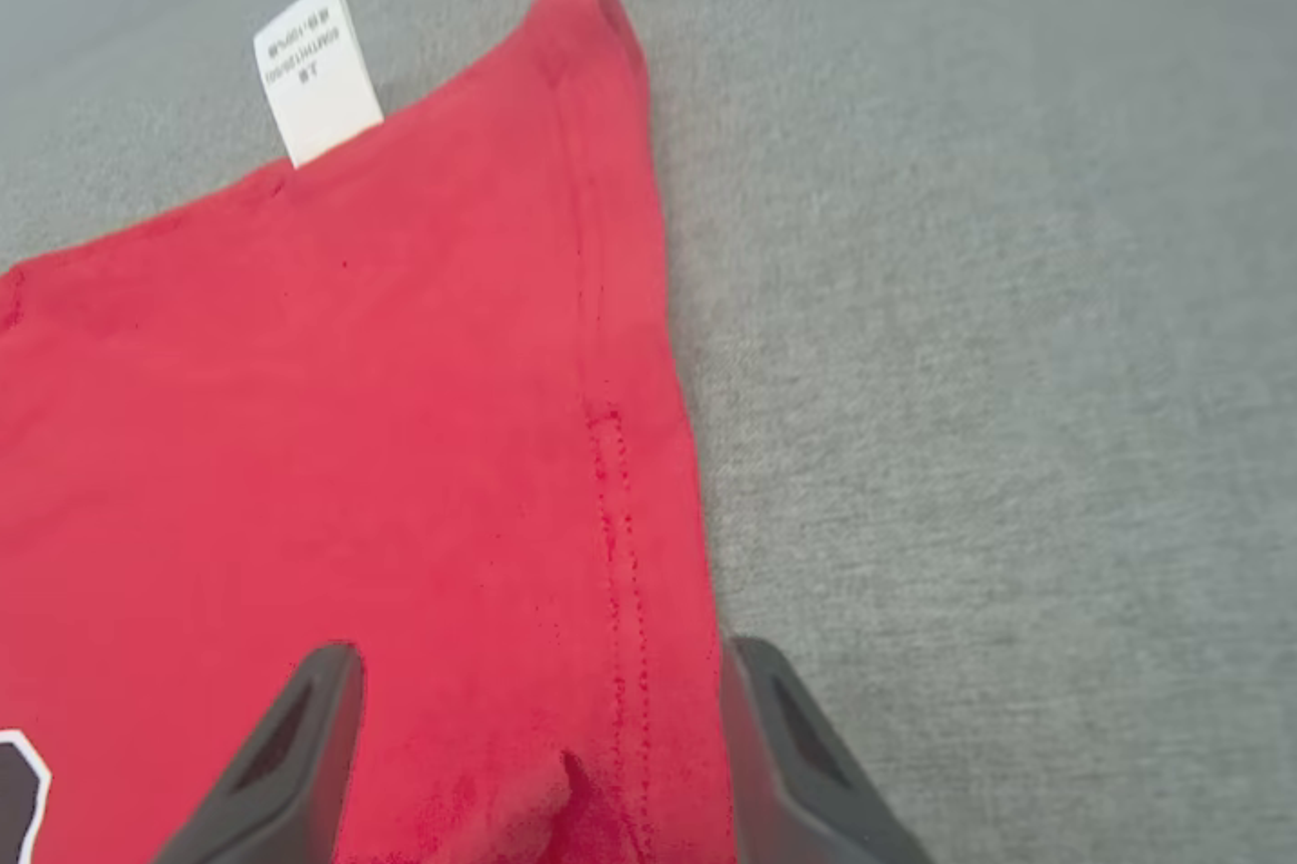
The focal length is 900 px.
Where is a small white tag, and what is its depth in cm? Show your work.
Position in the image: (308, 49)
Endpoints: (290, 5), (338, 144)
Apparent size = sqrt((338 - 290)**2 + (144 - 5)**2) = 147 px
Physical size ~ 3.3 cm
Distance from the camera = focal length * physical size / apparent size = 900 * 3.3 / 147 = 20.2 cm
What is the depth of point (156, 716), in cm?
17.4
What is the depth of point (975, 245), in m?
0.142
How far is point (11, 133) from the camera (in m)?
0.328
